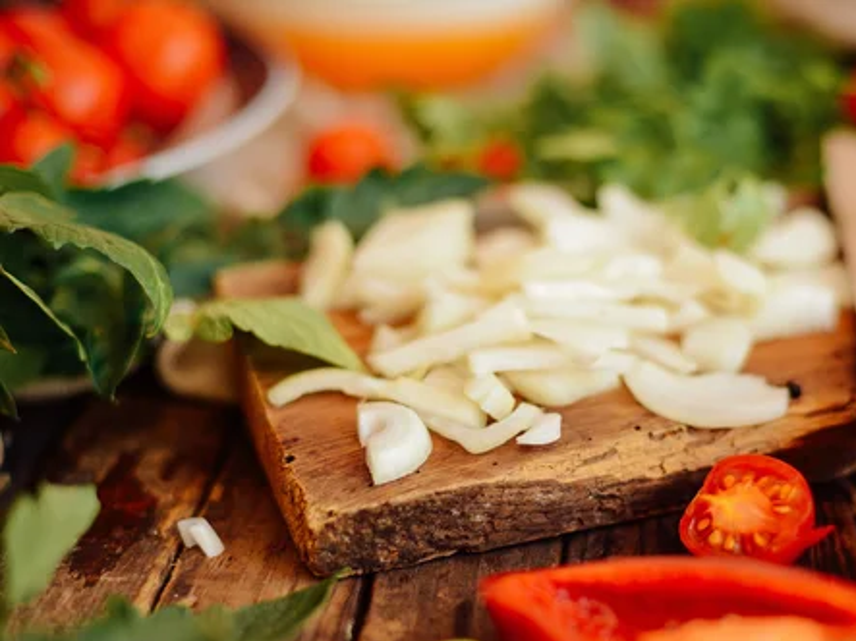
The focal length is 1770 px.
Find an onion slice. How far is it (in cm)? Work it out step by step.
Location: (708, 396)
Edges: (625, 383), (787, 408)
Size in pixels = √((787 - 625)² + (408 - 383)²) = 164 px
Physical size ≈ 5.2 cm
Depth = focal length · physical size / size in pixels = 1770 · 5.2 / 164 = 56.1 cm
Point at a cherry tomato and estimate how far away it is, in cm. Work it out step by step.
Location: (752, 512)
Edges: (684, 512), (831, 526)
Size in pixels = √((831 - 684)² + (526 - 512)²) = 148 px
Physical size ≈ 4.3 cm
Depth = focal length · physical size / size in pixels = 1770 · 4.3 / 148 = 51.4 cm
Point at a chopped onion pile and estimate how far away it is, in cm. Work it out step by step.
Location: (559, 317)
Edges: (269, 392), (843, 294)
Size in pixels = √((843 - 269)² + (392 - 294)²) = 582 px
Physical size ≈ 19.4 cm
Depth = focal length · physical size / size in pixels = 1770 · 19.4 / 582 = 59.0 cm
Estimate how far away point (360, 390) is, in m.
0.56
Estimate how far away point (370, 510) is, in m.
0.52
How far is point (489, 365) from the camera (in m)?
0.56
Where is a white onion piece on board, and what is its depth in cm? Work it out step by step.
Location: (455, 342)
Edges: (373, 367), (526, 319)
Size in pixels = √((526 - 373)² + (367 - 319)²) = 160 px
Physical size ≈ 5.1 cm
Depth = focal length · physical size / size in pixels = 1770 · 5.1 / 160 = 56.4 cm
